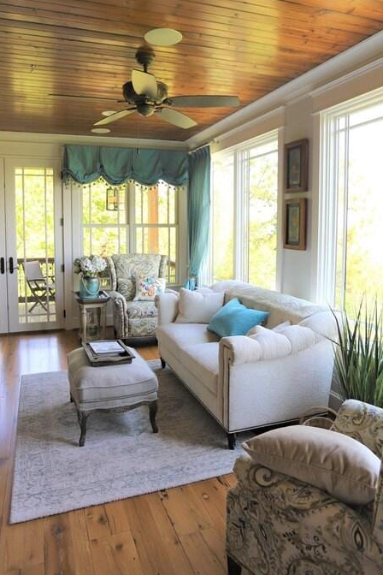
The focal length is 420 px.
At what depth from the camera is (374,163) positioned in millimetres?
3010

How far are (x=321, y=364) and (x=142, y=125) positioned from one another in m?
3.60

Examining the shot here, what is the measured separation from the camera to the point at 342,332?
9.94 ft

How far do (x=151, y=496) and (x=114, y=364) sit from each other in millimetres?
896

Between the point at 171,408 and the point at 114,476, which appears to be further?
the point at 171,408

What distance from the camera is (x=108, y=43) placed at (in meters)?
2.76

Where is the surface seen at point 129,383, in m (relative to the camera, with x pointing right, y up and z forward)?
(-0.41, -0.63, 2.86)

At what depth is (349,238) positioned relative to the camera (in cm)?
328

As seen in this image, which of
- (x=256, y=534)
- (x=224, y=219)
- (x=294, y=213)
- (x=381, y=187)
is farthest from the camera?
(x=224, y=219)

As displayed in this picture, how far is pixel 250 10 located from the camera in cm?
237

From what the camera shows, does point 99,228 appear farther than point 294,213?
Yes

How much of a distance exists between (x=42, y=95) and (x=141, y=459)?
132 inches

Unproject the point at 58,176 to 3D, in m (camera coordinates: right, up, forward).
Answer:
(-1.84, 1.54, 5.69)

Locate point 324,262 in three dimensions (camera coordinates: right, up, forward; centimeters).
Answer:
(110, 22, 350)

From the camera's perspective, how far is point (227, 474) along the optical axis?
2579 mm

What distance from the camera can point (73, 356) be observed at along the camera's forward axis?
3225mm

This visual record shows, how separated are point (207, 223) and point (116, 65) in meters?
2.66

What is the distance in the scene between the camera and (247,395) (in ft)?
9.08

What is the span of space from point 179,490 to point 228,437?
1.73 feet

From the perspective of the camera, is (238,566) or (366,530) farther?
(238,566)

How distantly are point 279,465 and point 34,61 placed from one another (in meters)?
3.21

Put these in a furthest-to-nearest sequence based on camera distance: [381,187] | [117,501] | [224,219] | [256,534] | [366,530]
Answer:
[224,219] → [381,187] → [117,501] → [256,534] → [366,530]

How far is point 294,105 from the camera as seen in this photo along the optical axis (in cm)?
365
